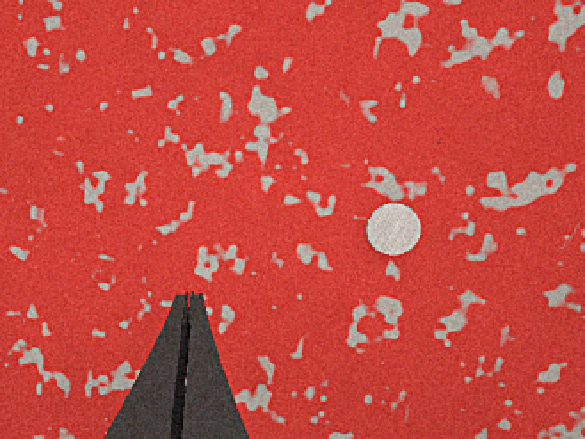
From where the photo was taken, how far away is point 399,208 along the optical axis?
0.591ft

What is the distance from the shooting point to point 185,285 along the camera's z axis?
18.2 centimetres

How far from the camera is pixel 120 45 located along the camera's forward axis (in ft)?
0.584

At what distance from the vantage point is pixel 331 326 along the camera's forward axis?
0.604 feet

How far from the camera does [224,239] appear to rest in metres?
0.182

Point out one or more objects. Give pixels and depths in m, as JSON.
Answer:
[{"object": "coin", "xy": [393, 230], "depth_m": 0.181}]

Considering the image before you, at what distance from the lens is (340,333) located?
184mm

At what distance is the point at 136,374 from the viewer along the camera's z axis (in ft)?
0.603

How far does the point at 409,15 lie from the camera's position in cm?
17.9
